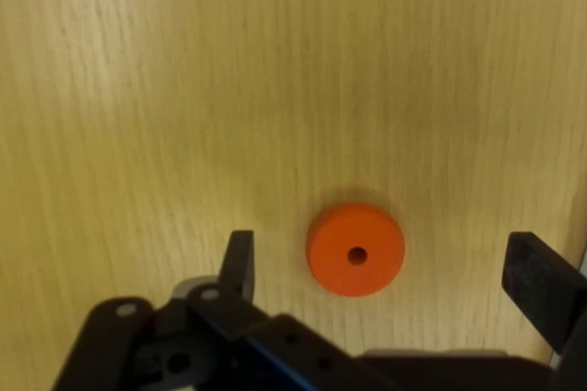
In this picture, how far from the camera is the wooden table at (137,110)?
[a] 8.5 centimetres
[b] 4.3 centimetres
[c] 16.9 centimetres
[c]

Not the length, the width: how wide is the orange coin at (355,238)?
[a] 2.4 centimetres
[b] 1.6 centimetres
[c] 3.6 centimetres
[c]

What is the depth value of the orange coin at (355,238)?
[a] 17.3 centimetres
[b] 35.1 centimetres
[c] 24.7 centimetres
[a]

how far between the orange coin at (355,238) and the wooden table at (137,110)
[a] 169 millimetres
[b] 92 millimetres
[b]

